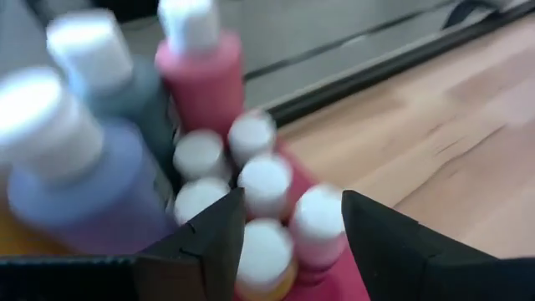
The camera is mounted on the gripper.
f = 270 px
(1) Suppose the image is a map with north at the bottom. Is the white cap @ [86, 43] north of the bottle @ [88, 196]?
Solution: no
(2) If I widen the canvas only on the side opposite where the white cap @ [86, 43] lies relative to the gripper, do I extend the left or right edge?
Solution: right
